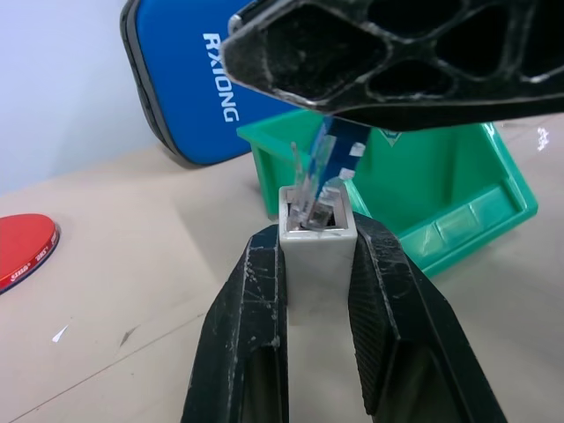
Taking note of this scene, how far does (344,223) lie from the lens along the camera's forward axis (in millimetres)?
80

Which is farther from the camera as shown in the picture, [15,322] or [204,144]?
[204,144]

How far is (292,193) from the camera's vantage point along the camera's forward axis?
0.09 m

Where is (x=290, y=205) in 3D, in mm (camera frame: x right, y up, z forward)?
(2, 2, 84)

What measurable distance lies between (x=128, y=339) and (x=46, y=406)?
1.96 inches

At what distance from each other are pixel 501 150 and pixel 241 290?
0.667 feet

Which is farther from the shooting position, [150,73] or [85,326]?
[150,73]

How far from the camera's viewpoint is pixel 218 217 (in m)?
0.33

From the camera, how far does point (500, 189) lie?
7.97 inches

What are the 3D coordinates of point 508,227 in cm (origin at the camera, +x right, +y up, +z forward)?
(13.0, -0.8, 19.7)

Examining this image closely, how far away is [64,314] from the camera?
24.5 centimetres

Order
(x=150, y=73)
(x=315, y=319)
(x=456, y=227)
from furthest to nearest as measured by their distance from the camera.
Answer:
(x=150, y=73) > (x=456, y=227) > (x=315, y=319)

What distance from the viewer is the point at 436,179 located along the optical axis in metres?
0.25

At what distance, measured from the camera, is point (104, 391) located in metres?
0.18

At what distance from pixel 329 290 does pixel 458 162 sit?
18.7cm

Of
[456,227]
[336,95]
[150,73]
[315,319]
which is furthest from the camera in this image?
[150,73]

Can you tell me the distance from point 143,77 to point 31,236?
19.5 centimetres

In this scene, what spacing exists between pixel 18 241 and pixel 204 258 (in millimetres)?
196

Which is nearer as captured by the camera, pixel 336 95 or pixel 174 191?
pixel 336 95

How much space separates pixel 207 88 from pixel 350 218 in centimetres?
34.6

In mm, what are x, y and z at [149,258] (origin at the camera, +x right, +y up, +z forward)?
(-110, -38, 290)

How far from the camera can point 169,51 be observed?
352mm

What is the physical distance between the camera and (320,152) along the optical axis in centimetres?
6.9
